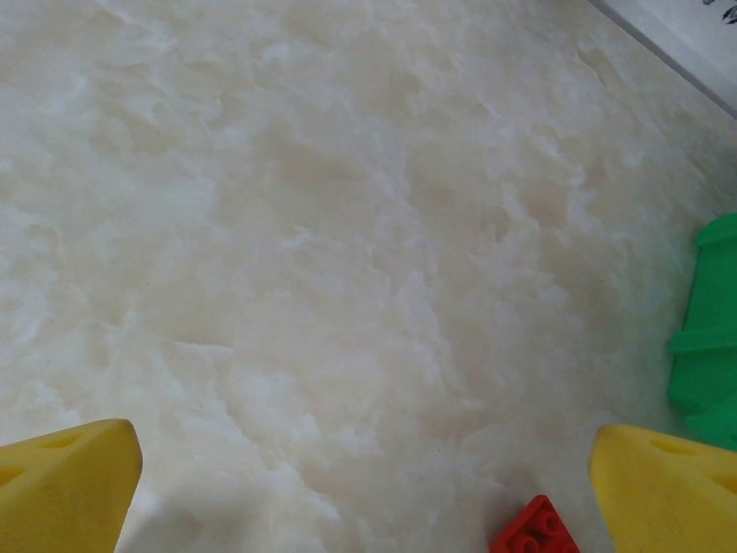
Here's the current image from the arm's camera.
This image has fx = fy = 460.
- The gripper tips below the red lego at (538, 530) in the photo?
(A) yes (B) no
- B
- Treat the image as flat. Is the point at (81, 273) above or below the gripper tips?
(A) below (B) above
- B
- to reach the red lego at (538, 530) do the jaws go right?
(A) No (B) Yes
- B
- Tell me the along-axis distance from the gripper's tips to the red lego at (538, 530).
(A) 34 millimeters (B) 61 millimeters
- B
